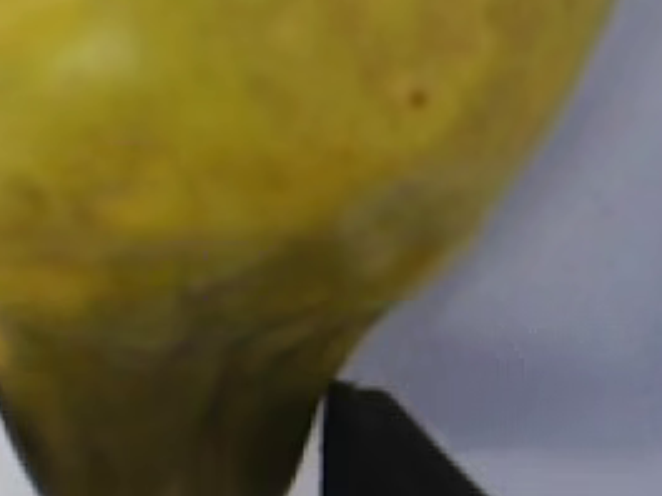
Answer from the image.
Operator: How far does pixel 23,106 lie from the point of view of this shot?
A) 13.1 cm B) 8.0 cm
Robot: B) 8.0 cm
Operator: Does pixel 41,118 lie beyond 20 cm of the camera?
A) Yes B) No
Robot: B) No
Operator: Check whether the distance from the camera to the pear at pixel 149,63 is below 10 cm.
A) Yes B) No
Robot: A) Yes
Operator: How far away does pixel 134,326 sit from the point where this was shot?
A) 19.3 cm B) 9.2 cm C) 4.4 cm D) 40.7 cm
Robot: B) 9.2 cm
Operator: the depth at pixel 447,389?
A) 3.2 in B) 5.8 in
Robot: B) 5.8 in
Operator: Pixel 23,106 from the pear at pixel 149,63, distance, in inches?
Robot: 0.4 in
